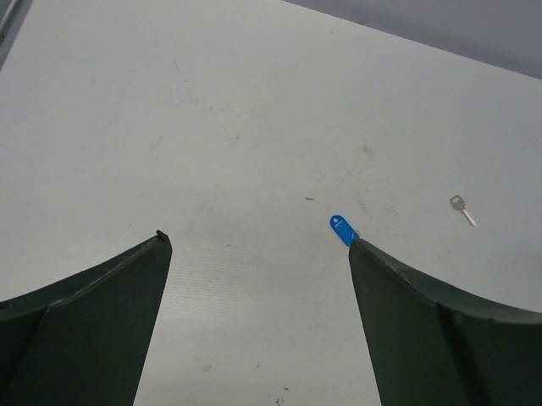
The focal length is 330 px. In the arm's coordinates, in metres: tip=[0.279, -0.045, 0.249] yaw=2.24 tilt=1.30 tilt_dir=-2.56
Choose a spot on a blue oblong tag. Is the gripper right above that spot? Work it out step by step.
Blue oblong tag: at (340, 224)
Where the gripper would land: (205, 303)
Gap right in the image ≈ 0.164 m
Gap up in the image ≈ 0.105 m
Image right, in the arm's axes = (cos(yaw), sin(yaw)) = (cos(2.24), sin(2.24)) = (-0.620, 0.784)
Image up, in the arm's axes = (-sin(yaw), cos(yaw)) = (-0.784, -0.620)
Move = gap right × image right + gap up × image up = 0.164 × (-0.620, 0.784) + 0.105 × (-0.784, -0.620) = (-0.184, 0.063) m
Target = tip + move = (0.279, -0.045) + (-0.184, 0.063) = (0.095, 0.018) m
Distance to move = √((-0.184)² + 0.063²) = 0.194 m
Lined up (within 0.02 m)? 0.194 ≥ 0.02, so no
